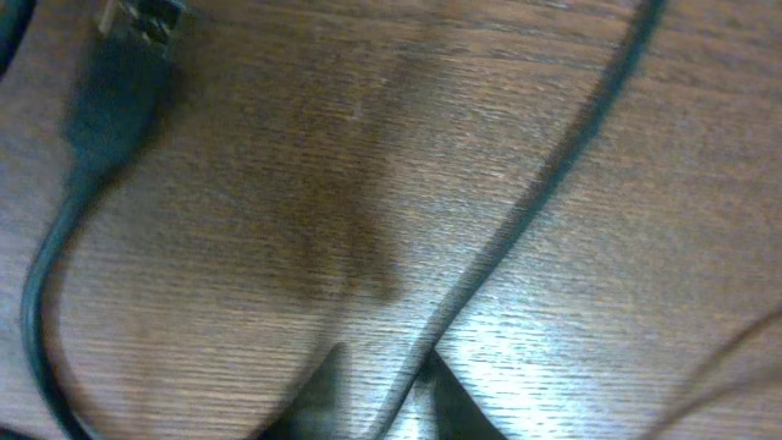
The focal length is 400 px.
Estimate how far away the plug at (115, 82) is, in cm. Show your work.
True size ~ 1.8 cm
Edges: (82, 72), (159, 96)
Apparent size = sqrt((159 - 82)**2 + (96 - 72)**2) = 81 px
Depth = focal length * true size / apparent size = 400 * 1.8 / 81 = 8.9 cm
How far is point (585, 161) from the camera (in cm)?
10.8
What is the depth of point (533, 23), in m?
0.099
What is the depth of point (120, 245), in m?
0.101
